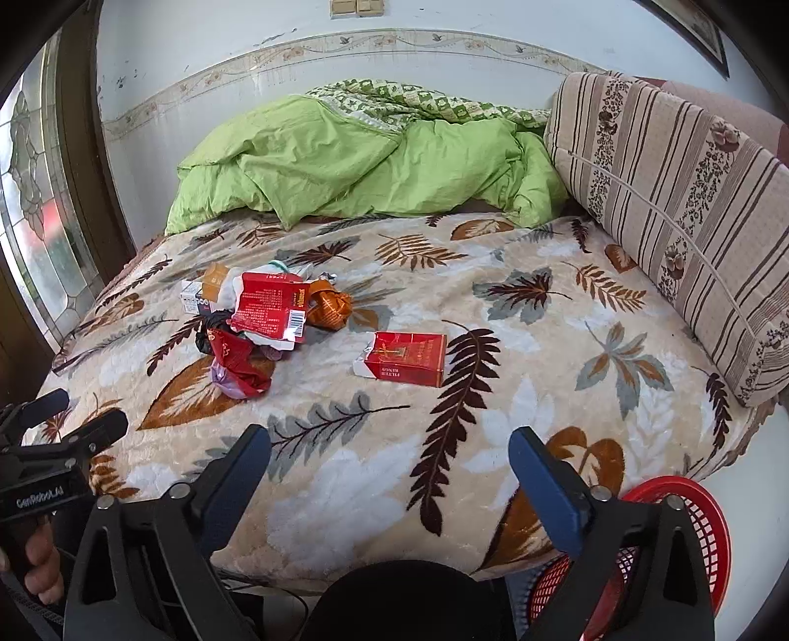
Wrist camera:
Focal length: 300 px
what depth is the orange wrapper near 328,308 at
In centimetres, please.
34.2
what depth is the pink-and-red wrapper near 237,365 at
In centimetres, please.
26.5
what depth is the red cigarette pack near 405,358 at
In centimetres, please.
29.3
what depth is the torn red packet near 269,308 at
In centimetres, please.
32.1
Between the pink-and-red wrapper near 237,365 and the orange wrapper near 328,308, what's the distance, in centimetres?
12.4
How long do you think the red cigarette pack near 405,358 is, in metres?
0.079
